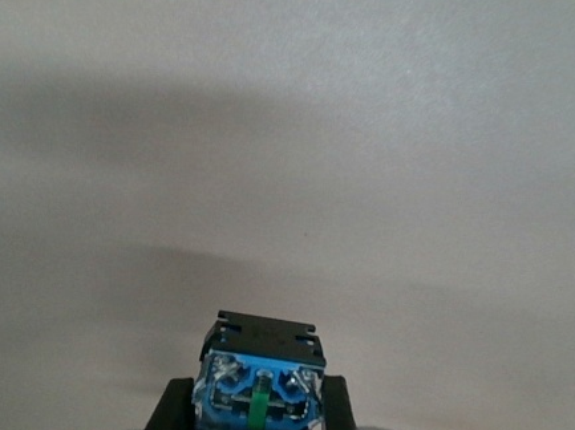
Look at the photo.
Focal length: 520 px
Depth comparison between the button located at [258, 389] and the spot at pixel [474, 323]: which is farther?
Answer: spot at pixel [474, 323]
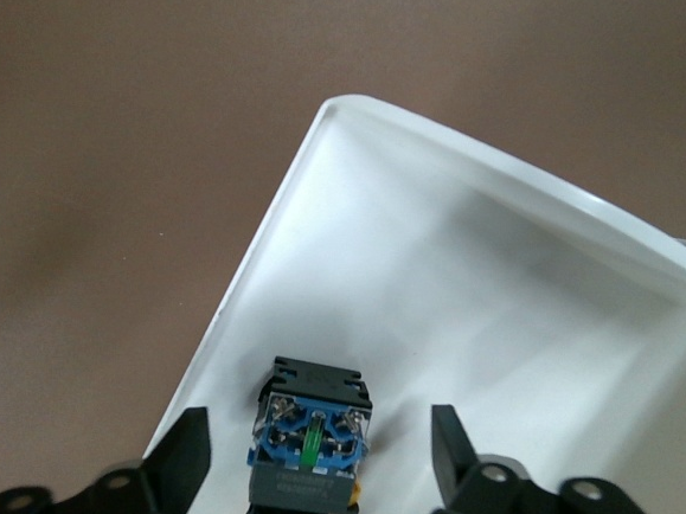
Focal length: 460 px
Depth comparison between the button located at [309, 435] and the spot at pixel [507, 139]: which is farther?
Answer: spot at pixel [507, 139]
